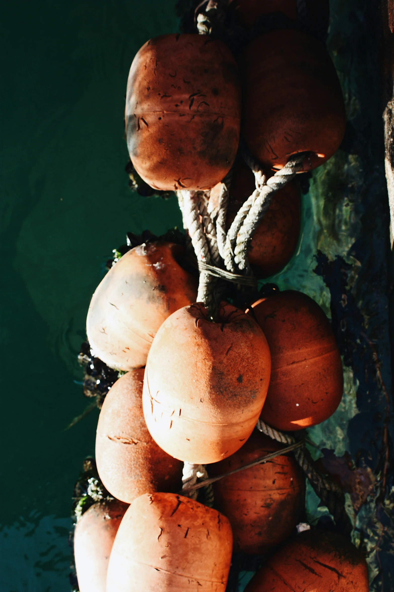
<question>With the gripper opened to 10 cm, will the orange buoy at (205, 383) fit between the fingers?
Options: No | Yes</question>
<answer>No</answer>
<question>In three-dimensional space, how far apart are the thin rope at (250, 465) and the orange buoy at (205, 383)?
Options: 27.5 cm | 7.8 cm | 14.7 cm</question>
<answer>27.5 cm</answer>
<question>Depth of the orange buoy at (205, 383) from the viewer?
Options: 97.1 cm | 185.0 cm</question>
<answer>97.1 cm</answer>
